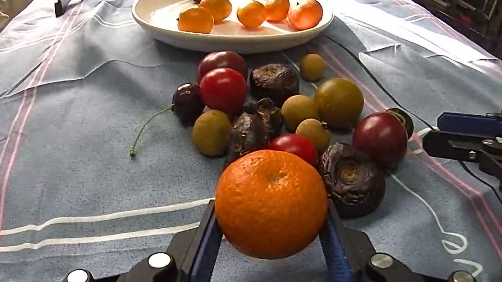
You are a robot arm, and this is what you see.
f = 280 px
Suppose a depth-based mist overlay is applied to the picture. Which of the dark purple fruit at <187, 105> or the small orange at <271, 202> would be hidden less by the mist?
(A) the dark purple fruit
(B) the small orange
B
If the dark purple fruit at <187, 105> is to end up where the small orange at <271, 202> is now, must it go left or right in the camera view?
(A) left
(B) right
B
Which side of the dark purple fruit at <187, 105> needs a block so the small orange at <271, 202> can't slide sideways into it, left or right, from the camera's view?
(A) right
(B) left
A
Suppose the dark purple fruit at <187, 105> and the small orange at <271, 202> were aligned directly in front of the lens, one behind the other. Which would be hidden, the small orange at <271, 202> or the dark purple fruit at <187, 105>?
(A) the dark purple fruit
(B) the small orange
A
